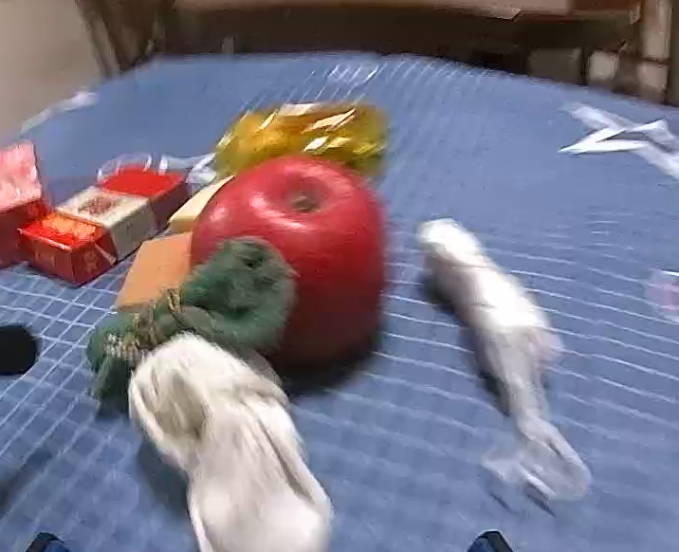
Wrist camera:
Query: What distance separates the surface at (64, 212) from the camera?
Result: 30.6 centimeters.
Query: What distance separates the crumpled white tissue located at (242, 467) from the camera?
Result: 14.5 centimeters.
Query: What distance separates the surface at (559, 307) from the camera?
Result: 24.5 centimeters.
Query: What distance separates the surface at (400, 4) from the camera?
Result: 93.5 centimeters.
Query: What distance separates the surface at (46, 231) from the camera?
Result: 29.3 centimeters.
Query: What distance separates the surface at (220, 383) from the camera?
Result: 15.5 centimeters.
